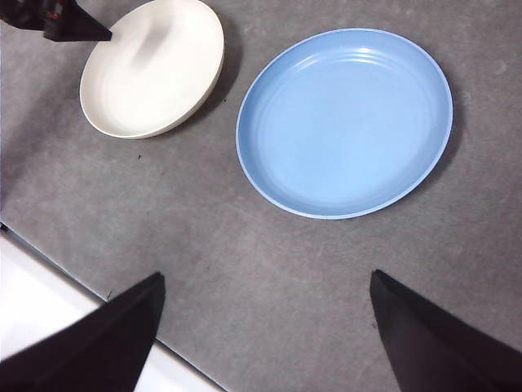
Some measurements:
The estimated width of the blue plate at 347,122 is 7.8 inches.
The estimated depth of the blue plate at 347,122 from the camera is 14.3 inches.
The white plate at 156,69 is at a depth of 18.3 inches.
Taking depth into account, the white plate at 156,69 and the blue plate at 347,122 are 10.1 inches apart.
